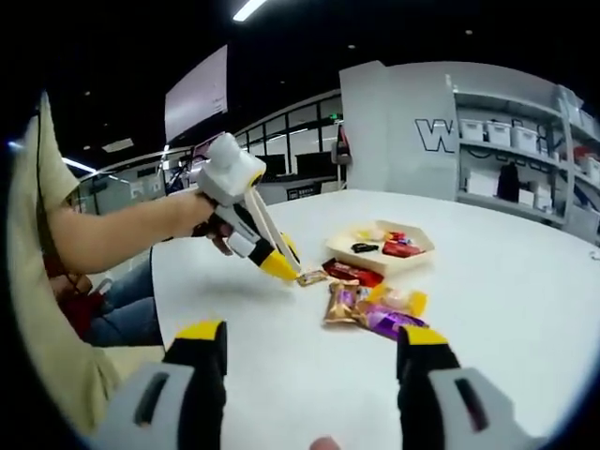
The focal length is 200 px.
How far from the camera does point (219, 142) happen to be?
19.3 cm

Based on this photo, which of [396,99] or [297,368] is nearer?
[297,368]

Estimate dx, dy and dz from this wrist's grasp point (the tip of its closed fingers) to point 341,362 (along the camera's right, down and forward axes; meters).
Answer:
(0.019, 0.060, 0.025)

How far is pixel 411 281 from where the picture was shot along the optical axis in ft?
0.850

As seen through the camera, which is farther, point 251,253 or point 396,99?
point 396,99

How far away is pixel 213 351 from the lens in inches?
2.89

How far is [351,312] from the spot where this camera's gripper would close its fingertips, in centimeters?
8.6

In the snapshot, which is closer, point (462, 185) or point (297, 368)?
point (297, 368)

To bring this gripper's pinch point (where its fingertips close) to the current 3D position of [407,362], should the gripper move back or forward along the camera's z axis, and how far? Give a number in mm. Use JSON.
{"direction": "back", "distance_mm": 56}

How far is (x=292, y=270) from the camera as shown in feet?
0.805

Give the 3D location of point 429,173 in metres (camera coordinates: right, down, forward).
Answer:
(1.570, -0.811, 2.120)

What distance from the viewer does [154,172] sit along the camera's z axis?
12.173 feet

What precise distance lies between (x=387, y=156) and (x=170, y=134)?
2475mm

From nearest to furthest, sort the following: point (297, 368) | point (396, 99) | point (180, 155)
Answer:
point (297, 368) → point (396, 99) → point (180, 155)

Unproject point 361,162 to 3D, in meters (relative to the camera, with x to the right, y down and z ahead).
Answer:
(0.742, -1.043, 2.584)

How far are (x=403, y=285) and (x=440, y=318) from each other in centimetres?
8.1

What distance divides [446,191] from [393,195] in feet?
5.637

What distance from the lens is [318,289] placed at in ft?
0.883

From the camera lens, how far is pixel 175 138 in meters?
0.759

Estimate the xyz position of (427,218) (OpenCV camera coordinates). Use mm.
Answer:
(383, -56, 551)

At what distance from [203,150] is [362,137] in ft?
7.504

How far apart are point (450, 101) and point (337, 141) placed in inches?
70.08

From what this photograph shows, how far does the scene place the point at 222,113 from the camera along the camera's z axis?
23.29 inches

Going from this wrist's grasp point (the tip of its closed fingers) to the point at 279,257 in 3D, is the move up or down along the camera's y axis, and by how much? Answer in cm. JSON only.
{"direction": "up", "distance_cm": 3.0}

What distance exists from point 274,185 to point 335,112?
217.0 cm

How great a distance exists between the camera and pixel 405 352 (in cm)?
7.9

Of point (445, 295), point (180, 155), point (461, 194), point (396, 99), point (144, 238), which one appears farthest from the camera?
point (180, 155)
